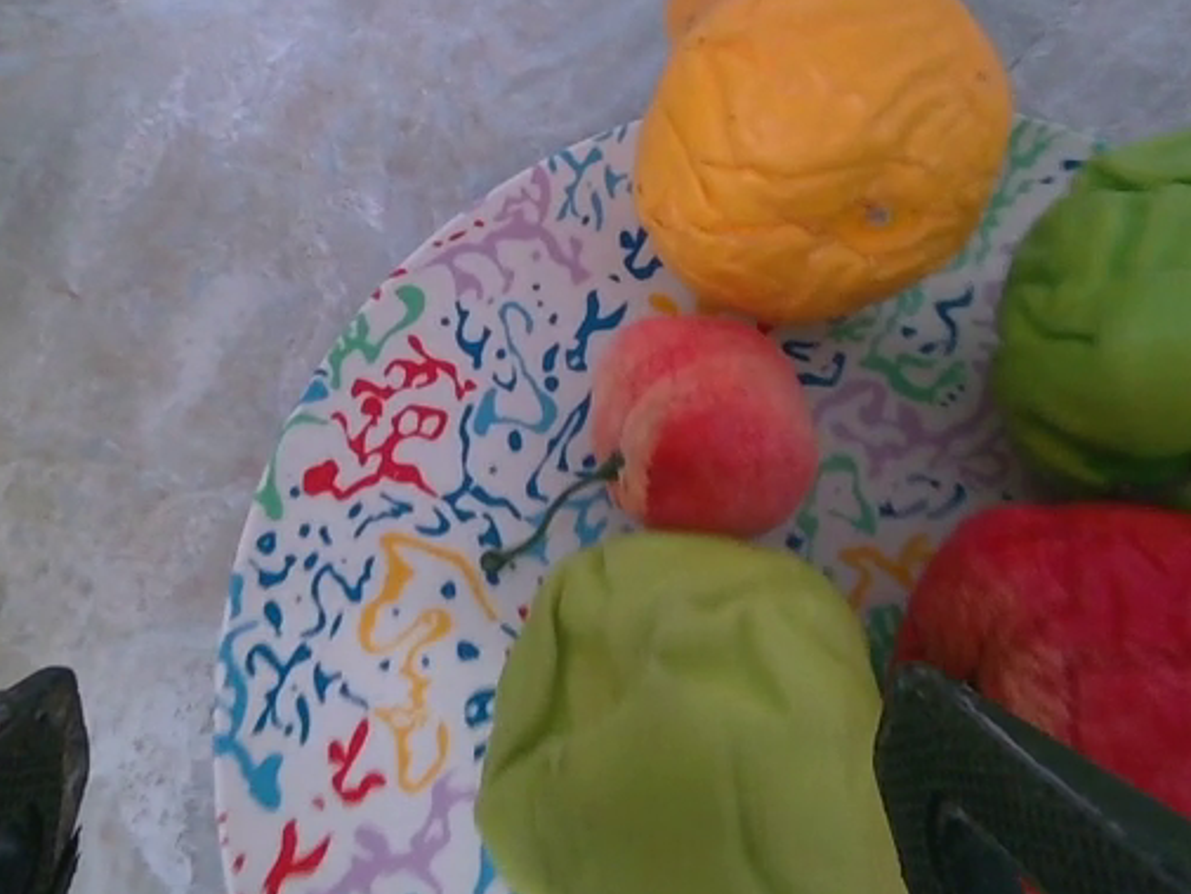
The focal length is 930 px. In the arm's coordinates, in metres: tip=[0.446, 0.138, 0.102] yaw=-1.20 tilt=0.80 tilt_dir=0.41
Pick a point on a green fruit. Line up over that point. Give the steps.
Green fruit: at (1116, 317)
Going straight down, the gripper lands at: (497, 713)
Offset right in the picture ≈ 0.097 m
Offset up in the picture ≈ 0.058 m
Picture right, in the arm's axes = (cos(yaw), sin(yaw)) = (cos(-1.20), sin(-1.20)) = (0.362, -0.932)
Picture up, in the arm's axes = (-sin(yaw), cos(yaw)) = (0.932, 0.362)
Move = offset right · picture right + offset up · picture up = 0.097 · (0.362, -0.932) + 0.058 · (0.932, 0.362) = (0.089, -0.069) m
New position = tip + move = (0.446, 0.138) + (0.089, -0.069) = (0.535, 0.069) m
Distance to move = √(0.089² + (-0.069)²) = 0.113 m
Lined up before moving (within 0.02 m)? 0.113 ≥ 0.02, so no
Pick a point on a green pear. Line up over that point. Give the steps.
Green pear: at (692, 753)
Going straight down, the gripper lands at: (497, 713)
Offset right in the picture ≈ 0.024 m
Offset up in the picture ≈ -0.004 m
Picture right, in the arm's axes = (cos(yaw), sin(yaw)) = (cos(-1.20), sin(-1.20)) = (0.362, -0.932)
Picture up, in the arm's axes = (-sin(yaw), cos(yaw)) = (0.932, 0.362)
Move = offset right · picture right + offset up · picture up = 0.024 · (0.362, -0.932) + (-0.004) · (0.932, 0.362) = (0.005, -0.024) m
New position = tip + move = (0.446, 0.138) + (0.005, -0.024) = (0.451, 0.114) m
Distance to move = √(0.005² + (-0.024)²) = 0.025 m
Lined up before moving (within 0.02 m)? 0.025 ≥ 0.02, so no
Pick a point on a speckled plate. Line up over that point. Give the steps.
Speckled plate: at (409, 520)
Going straight down, the gripper lands at: (497, 713)
Offset right in the picture ≈ -0.019 m
Offset up in the picture ≈ 0.037 m
Picture right, in the arm's axes = (cos(yaw), sin(yaw)) = (cos(-1.20), sin(-1.20)) = (0.362, -0.932)
Picture up, in the arm's axes = (-sin(yaw), cos(yaw)) = (0.932, 0.362)
Move = offset right · picture right + offset up · picture up = -0.019 · (0.362, -0.932) + 0.037 · (0.932, 0.362) = (0.028, 0.031) m
New position = tip + move = (0.446, 0.138) + (0.028, 0.031) = (0.474, 0.169) m
Distance to move = √(0.028² + 0.031²) = 0.042 m
Lined up before moving (within 0.02 m)? 0.042 ≥ 0.02, so no
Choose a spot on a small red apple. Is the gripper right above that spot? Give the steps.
Small red apple: at (715, 430)
Going straight down, the gripper lands at: (497, 713)
Offset right in the picture ≈ 0.035 m
Offset up in the picture ≈ 0.043 m
Picture right, in the arm's axes = (cos(yaw), sin(yaw)) = (cos(-1.20), sin(-1.20)) = (0.362, -0.932)
Picture up, in the arm's axes = (-sin(yaw), cos(yaw)) = (0.932, 0.362)
Move = offset right · picture right + offset up · picture up = 0.035 · (0.362, -0.932) + 0.043 · (0.932, 0.362) = (0.053, -0.017) m
New position = tip + move = (0.446, 0.138) + (0.053, -0.017) = (0.499, 0.121) m
Distance to move = √(0.053² + (-0.017)²) = 0.056 m
Lined up (within 0.02 m)? 0.056 ≥ 0.02, so no
